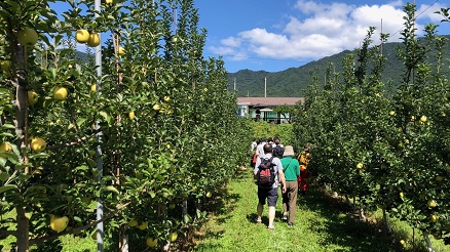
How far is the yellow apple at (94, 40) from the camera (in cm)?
229.9
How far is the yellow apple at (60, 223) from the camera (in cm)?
198.2
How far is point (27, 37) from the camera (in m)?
1.730
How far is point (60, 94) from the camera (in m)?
1.917
